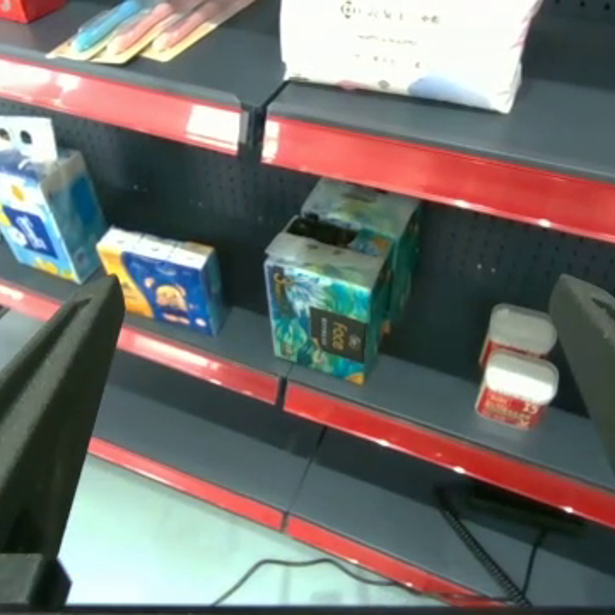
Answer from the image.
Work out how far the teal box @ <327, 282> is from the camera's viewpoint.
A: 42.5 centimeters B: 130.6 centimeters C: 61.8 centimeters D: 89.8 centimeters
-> C
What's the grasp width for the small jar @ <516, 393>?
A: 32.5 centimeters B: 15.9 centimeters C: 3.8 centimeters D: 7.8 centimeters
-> D
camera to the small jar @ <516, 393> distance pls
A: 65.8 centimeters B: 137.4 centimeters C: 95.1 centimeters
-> A
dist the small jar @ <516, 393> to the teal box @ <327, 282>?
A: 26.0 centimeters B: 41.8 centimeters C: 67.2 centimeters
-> A
